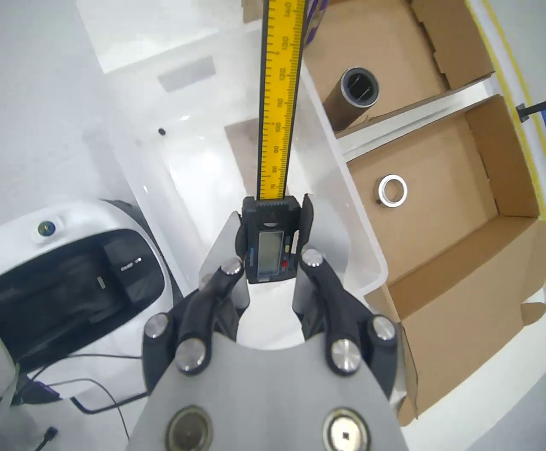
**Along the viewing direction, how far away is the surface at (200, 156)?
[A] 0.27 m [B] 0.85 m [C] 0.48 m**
[A] 0.27 m

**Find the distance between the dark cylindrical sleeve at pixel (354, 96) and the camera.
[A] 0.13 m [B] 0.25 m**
[B] 0.25 m

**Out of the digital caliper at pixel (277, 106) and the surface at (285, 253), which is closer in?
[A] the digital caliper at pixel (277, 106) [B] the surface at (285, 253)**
[A] the digital caliper at pixel (277, 106)

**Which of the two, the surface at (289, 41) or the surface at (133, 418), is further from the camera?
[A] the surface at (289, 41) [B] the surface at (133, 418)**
[B] the surface at (133, 418)

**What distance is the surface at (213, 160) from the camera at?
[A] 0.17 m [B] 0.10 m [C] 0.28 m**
[C] 0.28 m

